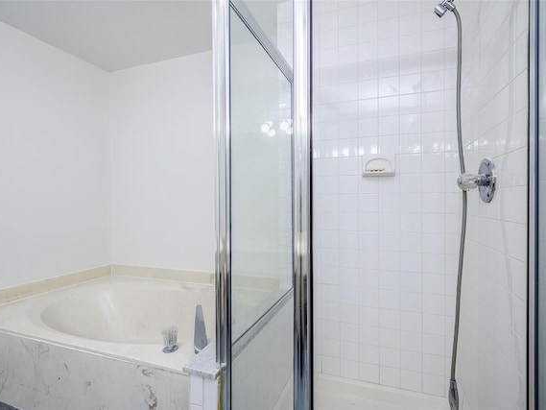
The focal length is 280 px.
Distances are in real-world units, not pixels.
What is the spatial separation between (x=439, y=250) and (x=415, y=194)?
287 millimetres

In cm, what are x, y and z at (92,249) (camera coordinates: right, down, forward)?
(-132, 32, 208)

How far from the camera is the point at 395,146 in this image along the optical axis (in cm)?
137

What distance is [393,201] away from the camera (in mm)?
1385

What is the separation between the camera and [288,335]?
0.75m

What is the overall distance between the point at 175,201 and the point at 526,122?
189 centimetres

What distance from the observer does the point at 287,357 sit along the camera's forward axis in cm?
77

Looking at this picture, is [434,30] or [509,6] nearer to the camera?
[509,6]

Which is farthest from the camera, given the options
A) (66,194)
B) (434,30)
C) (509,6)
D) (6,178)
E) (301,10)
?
(66,194)

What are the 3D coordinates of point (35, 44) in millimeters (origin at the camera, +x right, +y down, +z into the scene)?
(-1455, -985, 1750)

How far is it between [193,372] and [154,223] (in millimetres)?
1441

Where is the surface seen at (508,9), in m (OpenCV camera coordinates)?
(0.67, -0.55, 0.78)

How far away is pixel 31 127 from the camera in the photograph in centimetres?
172

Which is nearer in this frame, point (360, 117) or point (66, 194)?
point (360, 117)

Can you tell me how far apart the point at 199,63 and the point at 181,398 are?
1939 mm

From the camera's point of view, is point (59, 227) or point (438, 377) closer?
point (438, 377)

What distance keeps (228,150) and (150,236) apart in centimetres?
153

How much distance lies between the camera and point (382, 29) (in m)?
1.39

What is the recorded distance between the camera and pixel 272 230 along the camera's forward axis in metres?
0.97

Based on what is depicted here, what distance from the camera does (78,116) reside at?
198 cm

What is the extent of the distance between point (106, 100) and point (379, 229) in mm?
2190

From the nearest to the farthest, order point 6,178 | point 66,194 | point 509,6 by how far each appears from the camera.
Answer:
point 509,6 → point 6,178 → point 66,194

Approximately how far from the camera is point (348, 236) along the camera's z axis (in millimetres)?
1474
